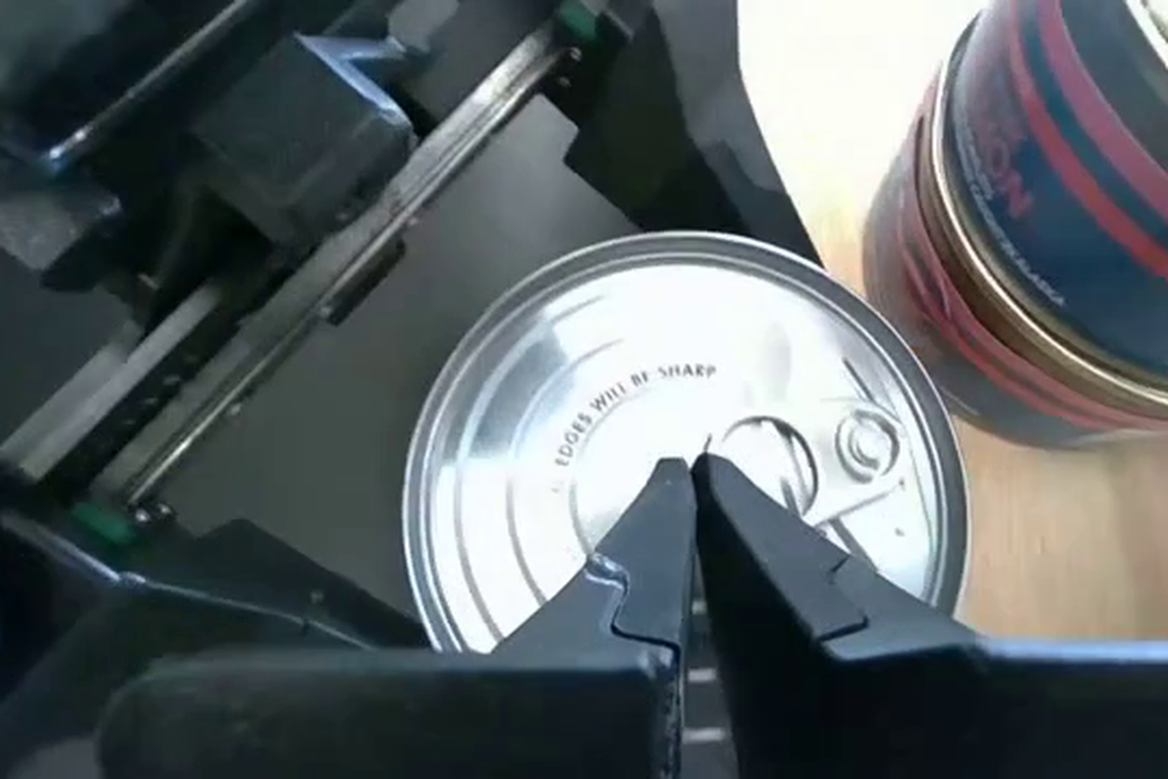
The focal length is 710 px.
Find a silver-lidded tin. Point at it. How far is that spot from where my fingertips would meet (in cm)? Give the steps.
Where the fingertips would meet: at (711, 509), depth ≈ 10.9 cm
Silver-lidded tin: at (682, 345), depth ≈ 11.4 cm
Ahead = object depth − fingertip depth = 11.4 − 10.9 = 0.5 cm
Right of the fingertips ≈ -0.4 cm
Down from the fingertips ≈ -2.5 cm
Total distance = √(ahead² + right² + down²) = √(0.5² + (-0.4)² + (-2.5)²) = 2.6 cm
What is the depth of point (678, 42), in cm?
10.4
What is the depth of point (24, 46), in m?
0.07
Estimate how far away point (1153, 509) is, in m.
0.12
